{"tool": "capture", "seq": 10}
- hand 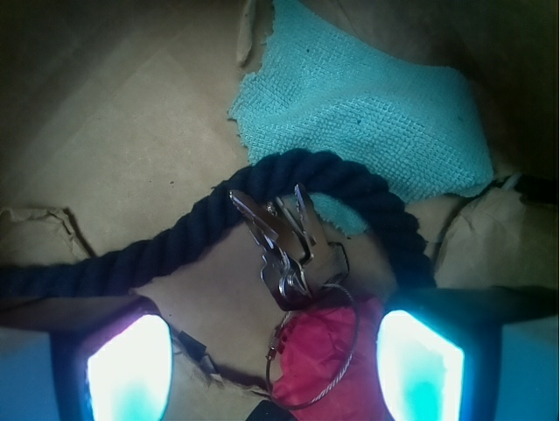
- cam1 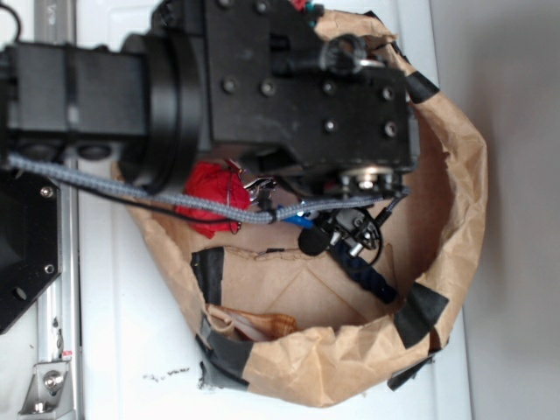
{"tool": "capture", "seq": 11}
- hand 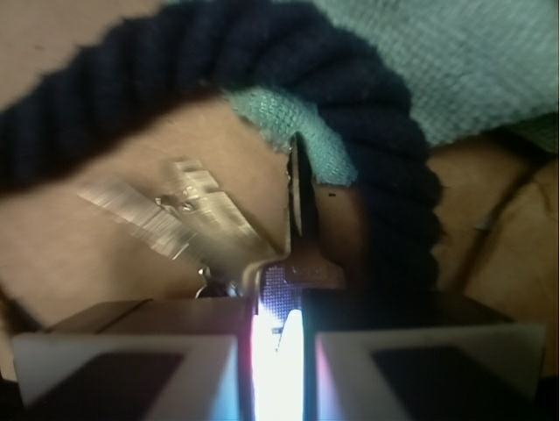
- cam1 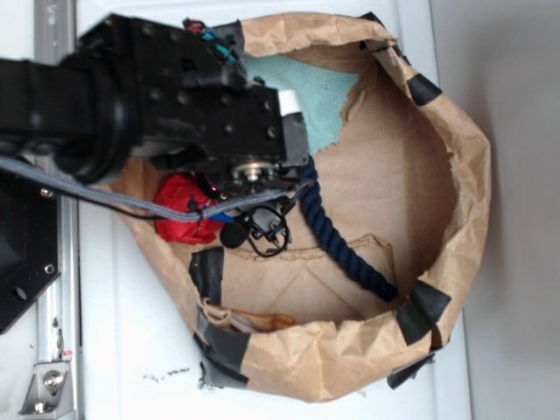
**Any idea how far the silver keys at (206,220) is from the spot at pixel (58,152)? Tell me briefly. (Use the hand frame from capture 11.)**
3.7 cm

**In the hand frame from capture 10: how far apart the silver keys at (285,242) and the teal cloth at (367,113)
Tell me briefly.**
Roughly 6.1 cm.

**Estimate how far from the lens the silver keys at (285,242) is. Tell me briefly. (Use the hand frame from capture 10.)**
12.0 cm, roughly.

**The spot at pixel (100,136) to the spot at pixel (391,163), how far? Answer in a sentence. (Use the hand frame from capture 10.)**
It's about 12.0 cm.

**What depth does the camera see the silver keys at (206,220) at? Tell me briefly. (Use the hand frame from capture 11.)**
About 7.4 cm.

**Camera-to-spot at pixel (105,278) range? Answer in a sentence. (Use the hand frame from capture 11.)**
It's about 7.2 cm away.

